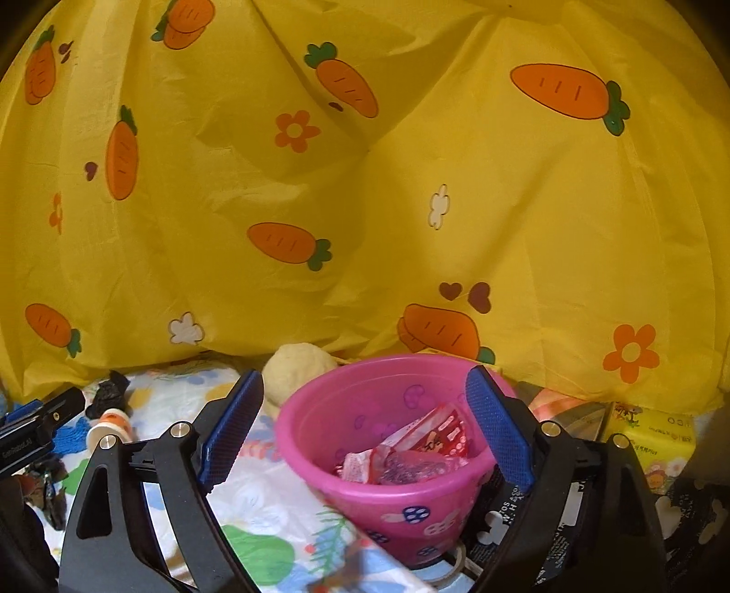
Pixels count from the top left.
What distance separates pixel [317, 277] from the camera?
Maybe 58.1 centimetres.
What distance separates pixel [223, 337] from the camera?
Maybe 46.0 centimetres.
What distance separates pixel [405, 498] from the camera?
Maybe 15.2 centimetres.
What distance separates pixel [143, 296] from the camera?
Maybe 34.9 centimetres.
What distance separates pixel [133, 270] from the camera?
Maybe 32.7 centimetres.
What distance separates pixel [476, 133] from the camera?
Maybe 32.8 centimetres.
